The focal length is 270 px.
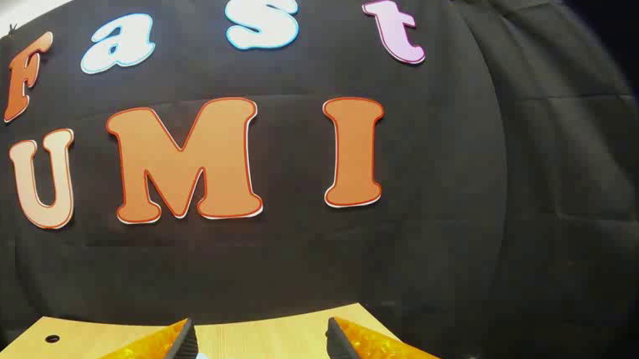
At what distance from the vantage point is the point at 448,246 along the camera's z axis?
2.483ft

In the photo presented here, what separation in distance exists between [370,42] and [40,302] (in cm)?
138.5

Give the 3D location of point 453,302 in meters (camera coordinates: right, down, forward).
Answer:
(0.460, 0.417, 0.699)

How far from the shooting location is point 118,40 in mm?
469

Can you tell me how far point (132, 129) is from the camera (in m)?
0.489

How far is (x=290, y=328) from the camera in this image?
24.14 inches

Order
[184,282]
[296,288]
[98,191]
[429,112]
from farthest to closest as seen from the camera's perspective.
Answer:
[429,112], [296,288], [184,282], [98,191]

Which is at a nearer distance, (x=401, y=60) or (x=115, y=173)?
(x=115, y=173)

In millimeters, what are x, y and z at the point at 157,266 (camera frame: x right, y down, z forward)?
(-390, 241, 531)

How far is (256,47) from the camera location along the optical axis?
0.587 metres

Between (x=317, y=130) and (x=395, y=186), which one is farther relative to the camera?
(x=395, y=186)

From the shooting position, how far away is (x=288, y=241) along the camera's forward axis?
63.1cm

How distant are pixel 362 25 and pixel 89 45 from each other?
788 mm

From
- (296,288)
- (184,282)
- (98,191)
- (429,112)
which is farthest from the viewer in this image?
(429,112)

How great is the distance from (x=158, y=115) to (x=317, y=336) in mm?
724

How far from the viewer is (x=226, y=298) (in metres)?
0.600

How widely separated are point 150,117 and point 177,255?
1.245 feet

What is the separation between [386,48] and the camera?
711mm

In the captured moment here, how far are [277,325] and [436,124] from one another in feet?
2.663

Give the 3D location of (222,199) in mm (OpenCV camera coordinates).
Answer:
(-215, 49, 568)

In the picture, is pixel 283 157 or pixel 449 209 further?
pixel 449 209

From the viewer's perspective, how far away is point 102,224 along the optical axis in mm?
475

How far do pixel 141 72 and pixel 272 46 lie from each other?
33.6 centimetres
